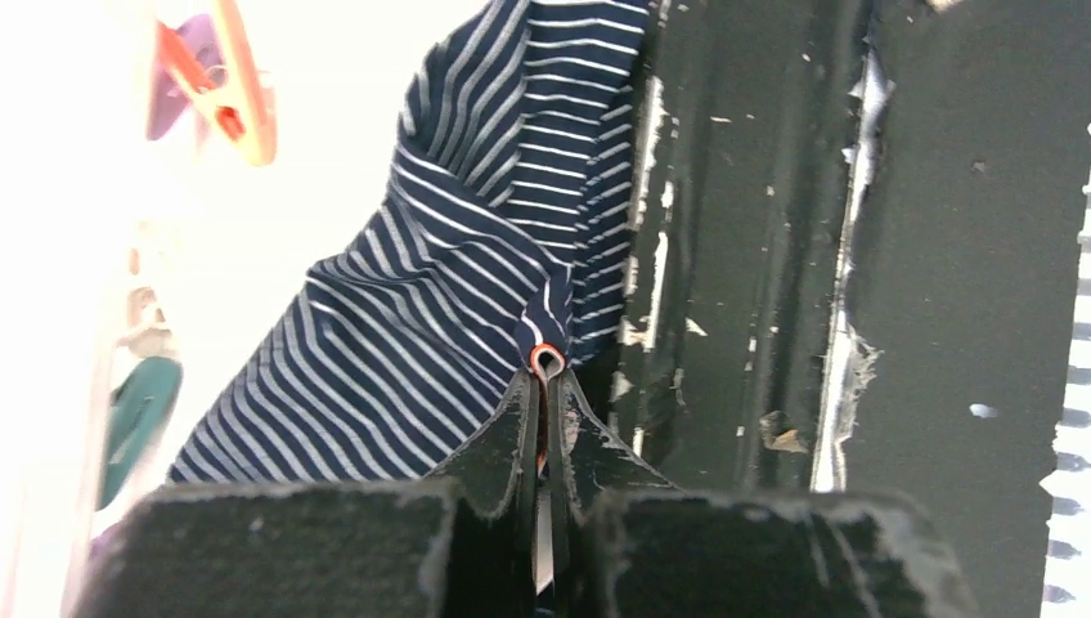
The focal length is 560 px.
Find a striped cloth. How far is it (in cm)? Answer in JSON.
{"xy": [475, 276], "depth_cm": 16.2}
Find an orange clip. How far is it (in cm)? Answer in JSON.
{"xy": [229, 103], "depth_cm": 20.0}
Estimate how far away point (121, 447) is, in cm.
21.3
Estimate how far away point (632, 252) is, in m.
0.171
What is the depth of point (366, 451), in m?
0.171
